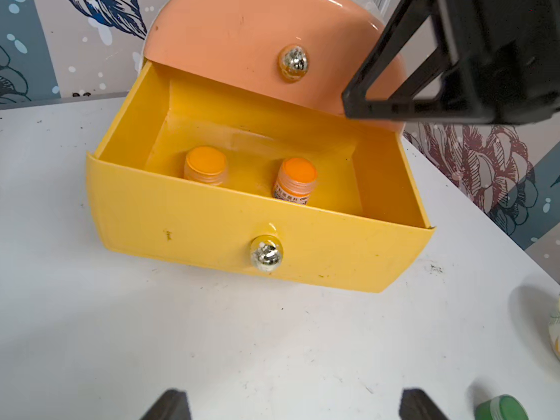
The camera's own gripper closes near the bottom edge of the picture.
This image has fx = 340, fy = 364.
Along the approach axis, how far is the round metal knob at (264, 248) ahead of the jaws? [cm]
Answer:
Estimated 12.3 centimetres.
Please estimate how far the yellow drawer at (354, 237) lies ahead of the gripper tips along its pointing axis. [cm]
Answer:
13.7 centimetres more.
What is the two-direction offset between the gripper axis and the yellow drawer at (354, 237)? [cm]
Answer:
The gripper should go 4.0 centimetres right and 3.2 centimetres down.
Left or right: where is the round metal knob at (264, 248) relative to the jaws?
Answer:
Confirmed: left.
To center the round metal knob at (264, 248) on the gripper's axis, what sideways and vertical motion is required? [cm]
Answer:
Shift 2.1 centimetres left and 3.2 centimetres down.
